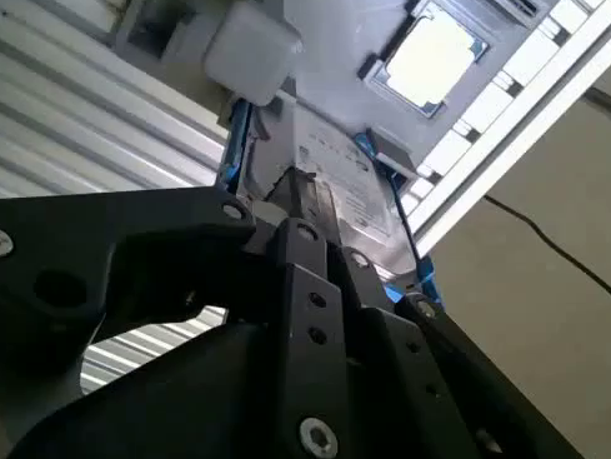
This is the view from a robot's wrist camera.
Estimate the camera's range to pixel (x=0, y=71). [cm] No need to be exact. Number only.
=> 32
Estimate the camera's range to pixel (x=86, y=430). [cm] No need to be exact. Number only.
=> 6
Estimate the camera's range to pixel (x=584, y=422). [cm] No need to be exact. Number only.
=> 207
Estimate the camera's range to pixel (x=337, y=94). [cm] No need to be exact. Number only.
=> 33
Estimate the camera's range to pixel (x=6, y=275). [cm] No need to be exact. Number only.
=> 7
Estimate the camera's range to pixel (x=506, y=96). [cm] No need to be exact. Number only.
=> 34
